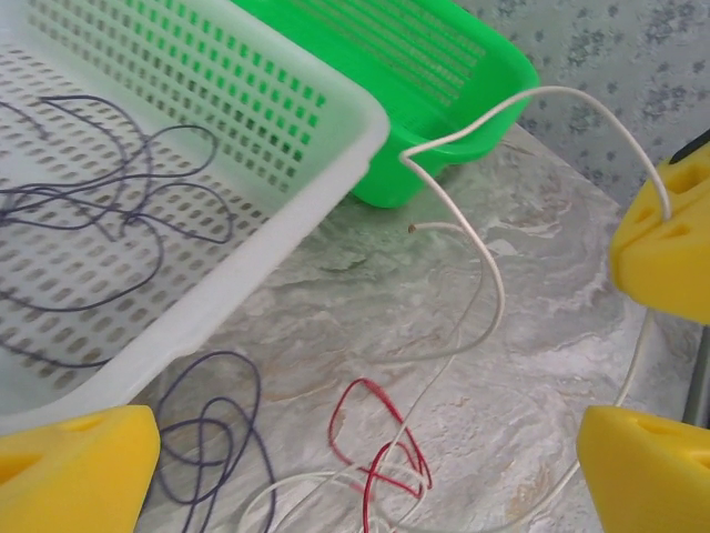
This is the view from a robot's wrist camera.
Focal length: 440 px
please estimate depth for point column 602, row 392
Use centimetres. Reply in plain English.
Seen from the camera, point column 602, row 392 lies at a depth of 34.0 cm.

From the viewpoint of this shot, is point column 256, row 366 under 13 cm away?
no

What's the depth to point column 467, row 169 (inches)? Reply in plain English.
From the viewpoint of this photo, point column 467, row 169 is 18.2 in away.

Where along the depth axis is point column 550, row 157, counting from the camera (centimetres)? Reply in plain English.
Point column 550, row 157 appears at a camera distance of 54.6 cm.

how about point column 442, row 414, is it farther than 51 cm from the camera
no

